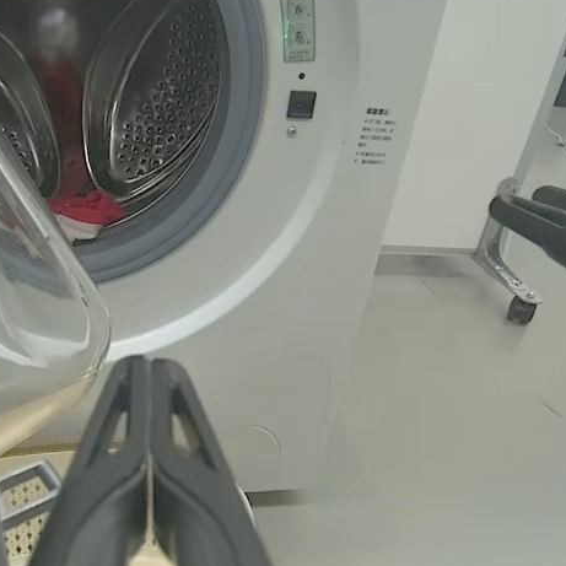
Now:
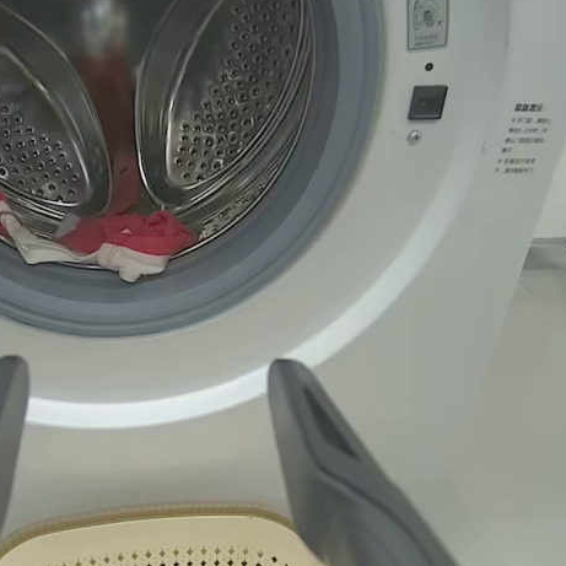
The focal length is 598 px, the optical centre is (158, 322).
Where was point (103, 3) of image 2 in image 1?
[57, 13]
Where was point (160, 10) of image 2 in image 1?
[107, 22]
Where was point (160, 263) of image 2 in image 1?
[93, 230]
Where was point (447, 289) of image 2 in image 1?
[322, 258]
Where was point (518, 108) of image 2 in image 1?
[369, 112]
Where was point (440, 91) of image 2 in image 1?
[310, 95]
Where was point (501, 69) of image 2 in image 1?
[355, 80]
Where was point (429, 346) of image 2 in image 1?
[309, 307]
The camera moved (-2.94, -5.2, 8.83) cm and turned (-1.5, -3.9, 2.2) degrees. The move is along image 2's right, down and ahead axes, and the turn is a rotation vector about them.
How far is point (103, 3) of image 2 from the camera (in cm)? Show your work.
Same point in image 1: (57, 13)
Lens distortion: too large to triangulate
Depth ≈ 63.1 cm
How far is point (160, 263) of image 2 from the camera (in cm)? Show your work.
Same point in image 1: (93, 230)
Lens distortion: small
Corrected for the turn = (93, 230) rotated by (1.5, 3.9, -2.2) degrees = (130, 216)
Shift in y = 216 − 263 = -47 px
Pixels from centre = 216 − 322 = -106 px
Depth = (focal length × move down − pixels from centre × move ahead) / shift = (598 × (-5.2) − (-106) × 8.83) / (-47) = (-3109.6 − (-935.98)) / (-47) = -2173.62 / (-47) = 46.2 cm
